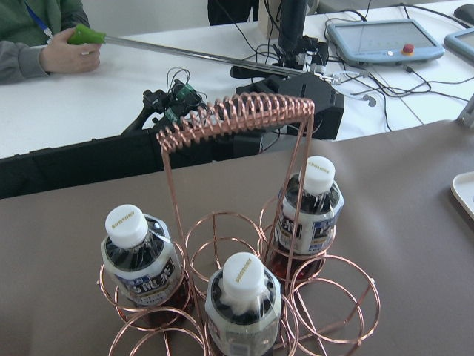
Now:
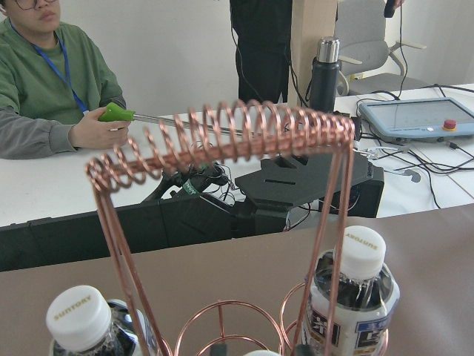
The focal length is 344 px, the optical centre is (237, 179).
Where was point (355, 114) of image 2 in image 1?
[323, 37]
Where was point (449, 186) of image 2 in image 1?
[400, 109]
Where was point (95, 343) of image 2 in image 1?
[139, 242]
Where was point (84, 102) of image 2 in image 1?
[43, 19]
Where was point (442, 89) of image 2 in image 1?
[407, 9]
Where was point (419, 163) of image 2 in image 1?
[377, 87]
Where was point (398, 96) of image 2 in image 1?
[365, 15]
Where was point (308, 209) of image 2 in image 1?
[278, 133]
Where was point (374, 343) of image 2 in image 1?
[325, 235]
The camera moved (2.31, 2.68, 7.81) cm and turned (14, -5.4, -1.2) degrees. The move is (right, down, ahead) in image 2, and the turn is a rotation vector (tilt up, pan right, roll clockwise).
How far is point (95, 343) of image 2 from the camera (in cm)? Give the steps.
In image 1: (139, 242)
Lens distortion: small
Corrected for the turn = (139, 242) rotated by (-14, 5.4, 1.2) degrees = (165, 330)
Disparity in x = 165 - 95 = 70 px
Pixels from centre = 165 - 237 = -72 px
Depth = (focal length × move right - pixels from centre × move ahead) / disparity = (344 × 2.31 - (-72) × 7.81) / 70 = (794.64 - (-562.32)) / 70 = 1356.96 / 70 = 19.4 cm
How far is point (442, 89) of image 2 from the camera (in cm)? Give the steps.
In image 1: (407, 9)
Lens distortion: small
Corrected for the turn = (407, 9) rotated by (-14, 5.4, 1.2) degrees = (435, 102)
Disparity in y = 102 - 89 = 13 px
Pixels from centre = 102 - 179 = -77 px
Depth = (focal length × move down - pixels from centre × move ahead) / disparity = (344 × 2.68 - (-77) × 7.81) / 13 = (921.92 - (-601.37)) / 13 = 1523.29 / 13 = 117.2 cm
